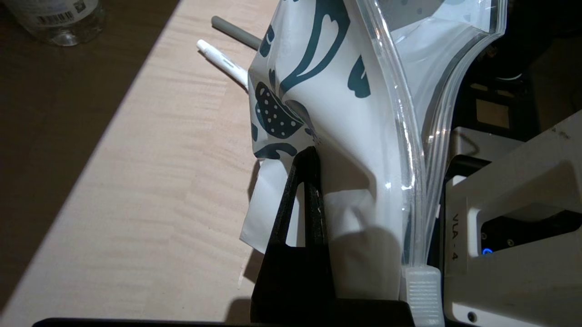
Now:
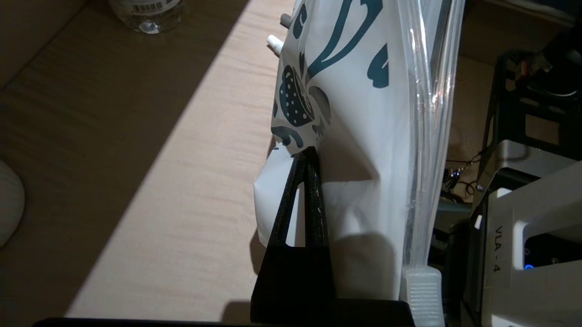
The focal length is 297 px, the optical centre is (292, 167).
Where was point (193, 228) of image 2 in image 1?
[120, 255]
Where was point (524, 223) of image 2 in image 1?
[477, 209]
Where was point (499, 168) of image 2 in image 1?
[454, 156]
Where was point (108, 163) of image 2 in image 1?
[21, 193]
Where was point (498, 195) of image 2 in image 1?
[454, 183]
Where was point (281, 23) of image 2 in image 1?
[213, 27]
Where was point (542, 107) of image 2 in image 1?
[491, 92]
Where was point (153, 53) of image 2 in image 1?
[71, 67]
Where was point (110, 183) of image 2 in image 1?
[23, 215]
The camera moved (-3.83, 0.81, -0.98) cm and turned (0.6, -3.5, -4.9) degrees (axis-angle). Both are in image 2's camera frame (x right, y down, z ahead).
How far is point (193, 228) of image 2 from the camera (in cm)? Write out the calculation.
Same point in image 1: (120, 255)
Lens distortion: small
Without the rotation = (120, 255) rotated by (-0.6, 3.5, 4.9) degrees = (136, 242)
Shift in x = 136 - 193 = -57 px
Pixels from centre = 136 - 292 = -156 px
Depth = (focal length · move right - pixels from centre · move ahead) / shift = (297 · (-3.83) - (-156) · (-0.98)) / (-57) = (-1137.51 - 152.88) / (-57) = -1290.39 / (-57) = 22.6 cm
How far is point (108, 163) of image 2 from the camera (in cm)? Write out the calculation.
Same point in image 1: (21, 193)
Lens distortion: small
Without the rotation = (21, 193) rotated by (-0.6, 3.5, 4.9) degrees = (51, 173)
Shift in x = 51 - 108 = -57 px
Pixels from centre = 51 - 292 = -241 px
Depth = (focal length · move right - pixels from centre · move ahead) / shift = (297 · (-3.83) - (-241) · (-0.98)) / (-57) = (-1137.51 - 236.18) / (-57) = -1373.69 / (-57) = 24.1 cm
